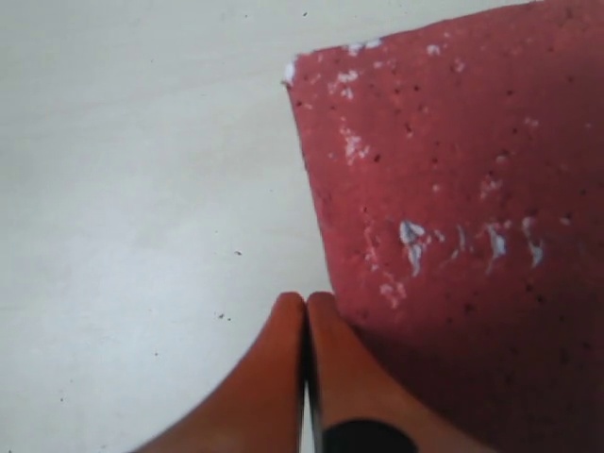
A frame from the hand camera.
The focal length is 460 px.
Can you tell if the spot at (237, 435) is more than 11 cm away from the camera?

No

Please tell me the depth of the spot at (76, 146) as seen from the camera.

It's 20.9 cm away.

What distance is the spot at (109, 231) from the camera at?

Roughly 20.5 cm.

